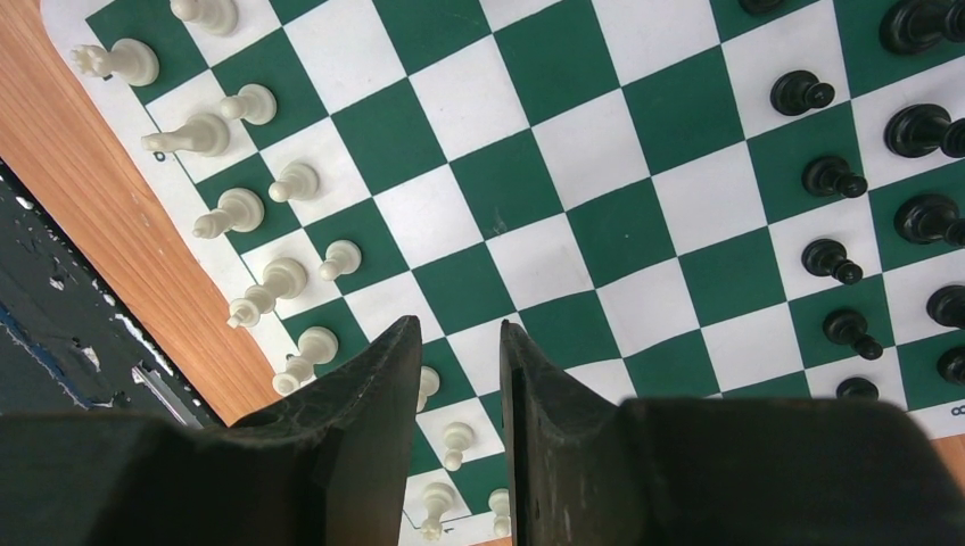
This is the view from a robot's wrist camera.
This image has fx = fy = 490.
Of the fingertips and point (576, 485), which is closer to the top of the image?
the fingertips
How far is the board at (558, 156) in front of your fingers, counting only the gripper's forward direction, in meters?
0.080 m
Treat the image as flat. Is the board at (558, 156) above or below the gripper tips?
above
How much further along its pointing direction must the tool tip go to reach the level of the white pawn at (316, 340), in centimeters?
4.2 cm
